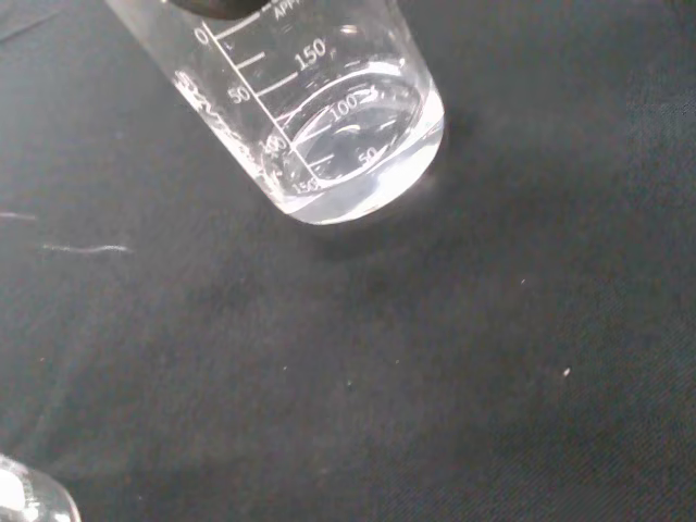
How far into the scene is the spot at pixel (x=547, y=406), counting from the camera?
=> Approximately 14.3 cm.
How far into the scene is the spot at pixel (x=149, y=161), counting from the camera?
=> Approximately 29.1 cm.
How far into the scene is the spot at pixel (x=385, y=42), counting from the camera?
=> Approximately 18.6 cm.
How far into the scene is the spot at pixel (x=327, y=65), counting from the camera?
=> Approximately 17.7 cm.
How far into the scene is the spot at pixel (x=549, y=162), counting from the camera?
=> Approximately 18.5 cm.
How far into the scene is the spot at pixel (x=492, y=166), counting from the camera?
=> Approximately 19.4 cm.
